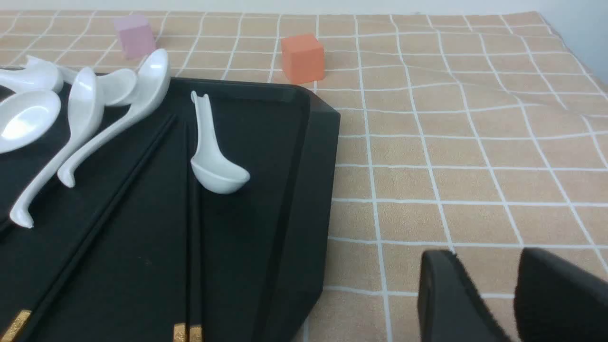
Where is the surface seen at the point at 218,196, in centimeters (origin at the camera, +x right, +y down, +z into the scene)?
(-7.4, 1.4, 33.8)

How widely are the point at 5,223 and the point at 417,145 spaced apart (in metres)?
0.335

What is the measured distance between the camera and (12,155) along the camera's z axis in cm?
37.9

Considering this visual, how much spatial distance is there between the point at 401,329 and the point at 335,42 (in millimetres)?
402

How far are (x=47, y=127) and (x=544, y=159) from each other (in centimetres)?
42.4

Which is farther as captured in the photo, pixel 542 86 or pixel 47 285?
pixel 542 86

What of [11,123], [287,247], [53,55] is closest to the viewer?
[287,247]

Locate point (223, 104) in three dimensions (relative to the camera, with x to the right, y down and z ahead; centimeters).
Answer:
(-9.1, -7.6, 43.8)

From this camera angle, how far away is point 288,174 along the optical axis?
355 mm

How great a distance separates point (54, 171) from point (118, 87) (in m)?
0.104

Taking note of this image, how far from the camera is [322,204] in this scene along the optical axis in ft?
0.970

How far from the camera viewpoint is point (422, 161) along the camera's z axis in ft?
1.223

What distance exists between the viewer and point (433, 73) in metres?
0.487

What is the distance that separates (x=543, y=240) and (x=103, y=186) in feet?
1.095

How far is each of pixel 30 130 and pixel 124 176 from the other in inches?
3.69

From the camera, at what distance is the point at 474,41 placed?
0.560 metres

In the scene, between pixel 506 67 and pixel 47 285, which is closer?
pixel 47 285

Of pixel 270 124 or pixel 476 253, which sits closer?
pixel 476 253

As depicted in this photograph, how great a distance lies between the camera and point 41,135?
1.209ft

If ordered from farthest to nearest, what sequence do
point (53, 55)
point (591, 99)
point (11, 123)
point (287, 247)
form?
point (53, 55), point (591, 99), point (11, 123), point (287, 247)

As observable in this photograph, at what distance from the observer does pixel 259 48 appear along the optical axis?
0.558 m

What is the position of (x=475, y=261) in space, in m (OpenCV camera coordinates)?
(0.109, 0.056, 0.291)

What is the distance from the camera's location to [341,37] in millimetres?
570
